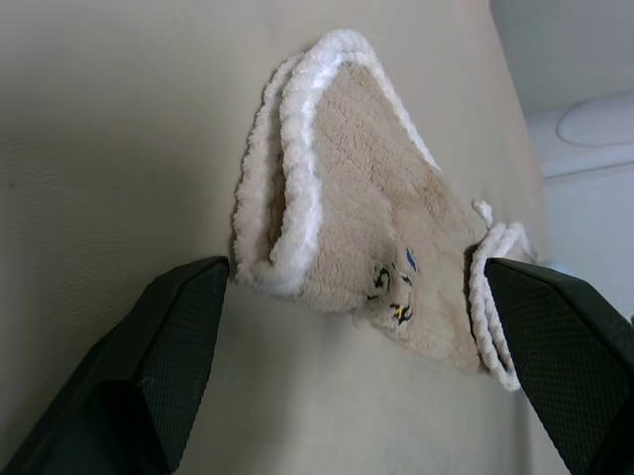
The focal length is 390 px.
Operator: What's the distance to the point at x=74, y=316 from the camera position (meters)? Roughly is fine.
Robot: Its depth is about 0.07 m.
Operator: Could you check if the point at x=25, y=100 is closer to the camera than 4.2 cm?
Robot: no
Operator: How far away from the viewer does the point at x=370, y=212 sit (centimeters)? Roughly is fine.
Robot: I'd say 13 cm.
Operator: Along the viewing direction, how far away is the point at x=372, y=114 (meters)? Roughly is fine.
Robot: It's roughly 0.15 m from the lens.
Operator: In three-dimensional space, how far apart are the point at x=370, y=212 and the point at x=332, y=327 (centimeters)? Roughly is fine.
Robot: Best guess: 4 cm.
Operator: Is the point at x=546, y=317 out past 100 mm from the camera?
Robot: no
